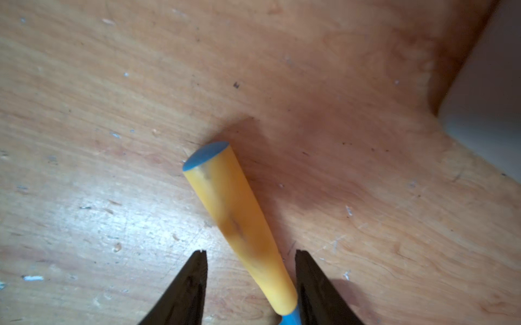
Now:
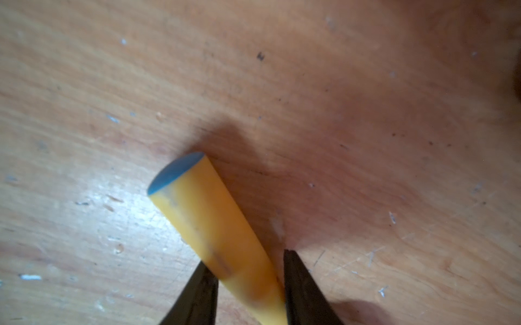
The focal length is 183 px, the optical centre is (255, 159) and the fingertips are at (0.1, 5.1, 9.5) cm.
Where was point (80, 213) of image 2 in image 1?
[83, 216]
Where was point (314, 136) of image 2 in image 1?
[281, 145]
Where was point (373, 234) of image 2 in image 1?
[335, 225]
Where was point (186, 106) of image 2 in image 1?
[177, 124]
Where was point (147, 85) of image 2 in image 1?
[145, 108]
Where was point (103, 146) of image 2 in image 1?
[106, 158]
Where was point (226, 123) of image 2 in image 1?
[210, 137]
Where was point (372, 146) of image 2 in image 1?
[327, 152]
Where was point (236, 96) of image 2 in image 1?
[218, 115]
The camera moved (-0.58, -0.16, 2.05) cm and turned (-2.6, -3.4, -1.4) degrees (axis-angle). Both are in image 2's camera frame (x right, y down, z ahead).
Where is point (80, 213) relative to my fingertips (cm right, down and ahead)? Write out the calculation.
In image 1: (83, 216)
Lens distortion: small
Corrected for the turn = (83, 216) rotated by (2.6, 3.4, 1.4) degrees = (103, 201)
Disparity in x = 103 - 80 = 23 px
Pixels from centre = 103 - 255 = -152 px
Depth = (focal length * move right - pixels from centre * move ahead) / disparity = (183 * (-0.58) - (-152) * 2.05) / 23 = (-106.14 - (-311.6)) / 23 = 205.46 / 23 = 8.9 cm
Right of the camera = (x - centre x) * depth / focal length = (80 - 255) * 8.9 / 183 = -8.5 cm
Down from the camera = (y - centre y) * depth / focal length = (213 - 159) * 8.9 / 183 = 2.6 cm
From the fingertips = (right, down, depth) - fingertips = (-8.5, 2.6, 8.9) - (0.1, 5.1, 9.5) = (-8.6, -2.5, -0.6) cm
Is that point where the fingertips would close? no
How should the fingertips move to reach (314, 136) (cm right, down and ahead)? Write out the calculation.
In image 1: (281, 145)
Lens distortion: small
Corrected for the turn = (281, 145) rotated by (2.6, 3.4, 1.4) degrees = (293, 137)
Disparity in x = 293 - 314 = -21 px
Pixels from centre = 293 - 255 = 38 px
Depth = (focal length * move right - pixels from centre * move ahead) / disparity = (183 * (-0.58) - 38 * 2.05) / (-21) = (-106.14 - 77.9) / (-21) = -184.04 / (-21) = 8.8 cm
Right of the camera = (x - centre x) * depth / focal length = (314 - 255) * 8.8 / 183 = 2.8 cm
Down from the camera = (y - centre y) * depth / focal length = (136 - 159) * 8.8 / 183 = -1.1 cm
From the fingertips = (right, down, depth) - fingertips = (2.8, -1.1, 8.8) - (0.1, 5.1, 9.5) = (2.7, -6.2, -0.7) cm
Is that point where the fingertips would close? no
